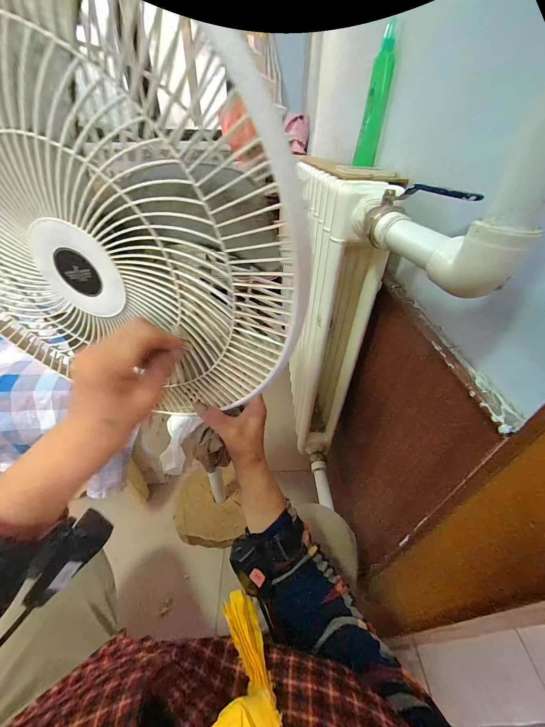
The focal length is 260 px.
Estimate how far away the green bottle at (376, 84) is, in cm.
48.5
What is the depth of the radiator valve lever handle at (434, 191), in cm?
27.4
